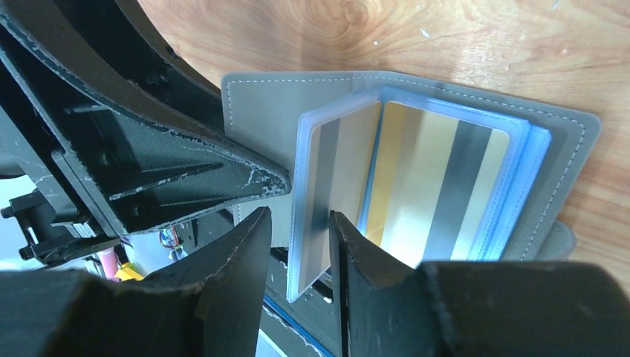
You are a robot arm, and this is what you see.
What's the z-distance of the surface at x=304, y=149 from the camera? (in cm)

~11.9 centimetres

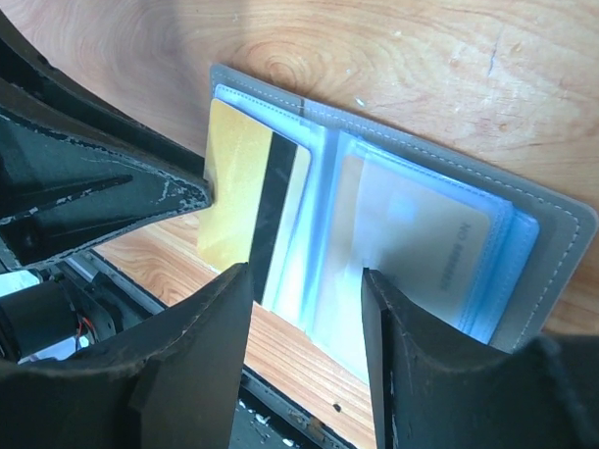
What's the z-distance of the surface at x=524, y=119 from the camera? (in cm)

~10.9 centimetres

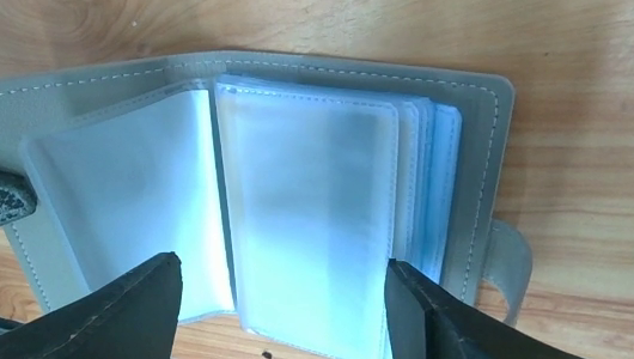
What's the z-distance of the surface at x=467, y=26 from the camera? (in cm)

~13.0 centimetres

